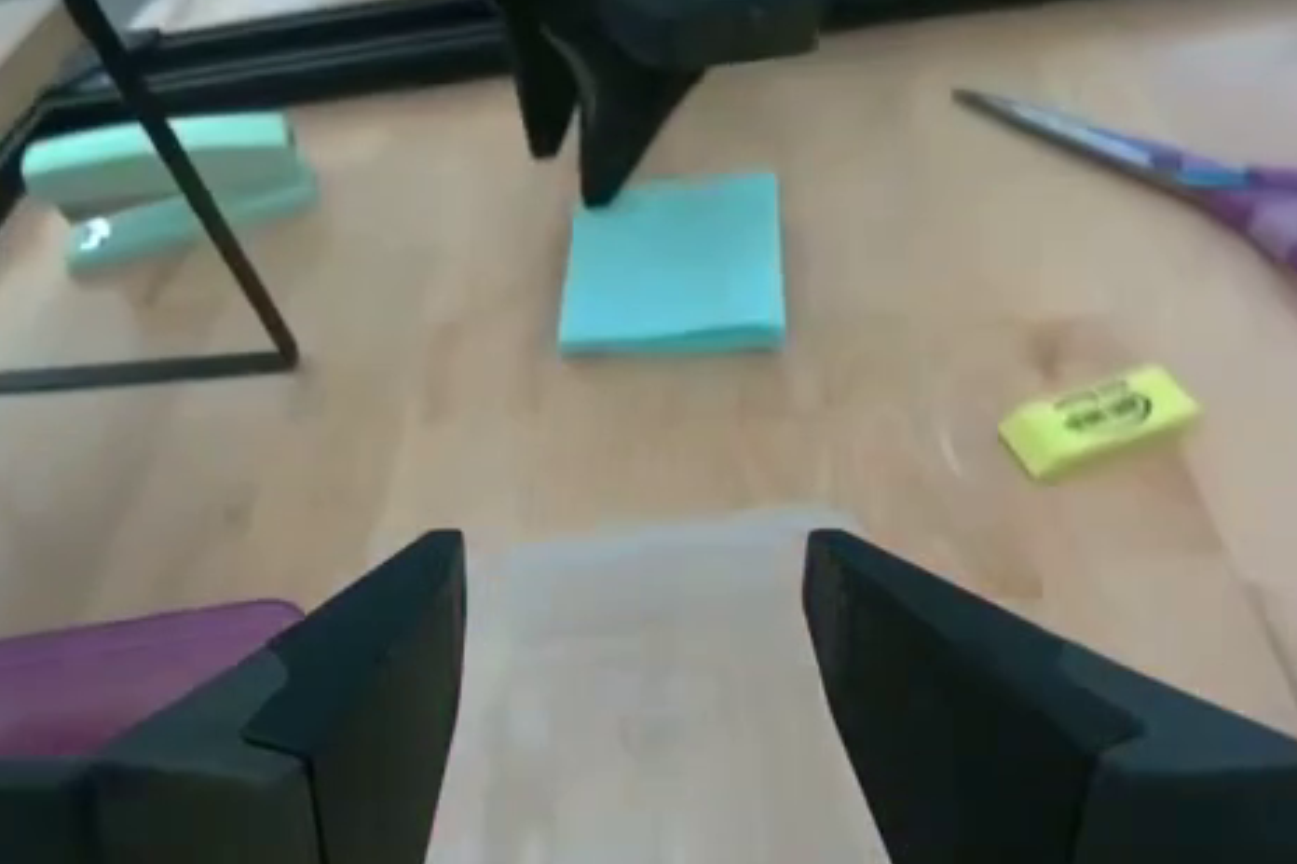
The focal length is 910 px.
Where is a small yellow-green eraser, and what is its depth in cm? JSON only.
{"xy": [1094, 420], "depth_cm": 25.2}
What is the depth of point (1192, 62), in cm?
36.1
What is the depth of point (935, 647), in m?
0.076
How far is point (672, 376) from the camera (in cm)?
30.4
